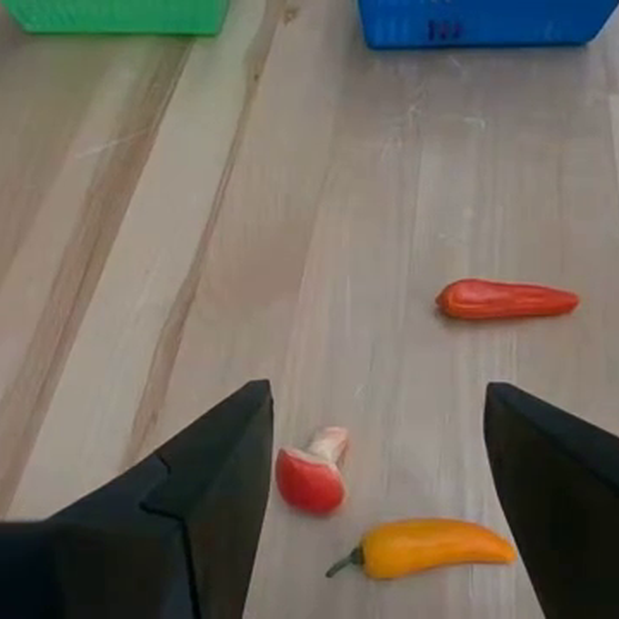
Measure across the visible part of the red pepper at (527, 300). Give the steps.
Actual size ≈ 5.8 cm
Edge pixels: (435, 300), (578, 300)
Size in the image = 578 − 435 = 143 px
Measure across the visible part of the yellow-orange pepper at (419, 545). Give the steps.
Actual size ≈ 5.1 cm
Edge pixels: (349, 555), (500, 535)
Size in the image = √((500 − 349)² + (555 − 535)²) = 152 px
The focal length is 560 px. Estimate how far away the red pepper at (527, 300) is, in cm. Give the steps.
Depth = focal length × actual size ÷ size in the image = 560 × 5.8 ÷ 143 = 22.7 cm
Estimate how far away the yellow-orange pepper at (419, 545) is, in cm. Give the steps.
Depth = focal length × actual size ÷ size in the image = 560 × 5.1 ÷ 152 = 18.8 cm
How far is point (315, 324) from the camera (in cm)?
23.7
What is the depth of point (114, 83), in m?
0.32
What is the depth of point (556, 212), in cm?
25.6
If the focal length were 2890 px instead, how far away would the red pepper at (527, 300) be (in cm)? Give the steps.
Depth = focal length × actual size ÷ size in the image = 2890 × 5.8 ÷ 143 = 117.2 cm
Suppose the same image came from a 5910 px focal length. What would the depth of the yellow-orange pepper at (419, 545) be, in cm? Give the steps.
Depth = focal length × actual size ÷ size in the image = 5910 × 5.1 ÷ 152 = 198.3 cm
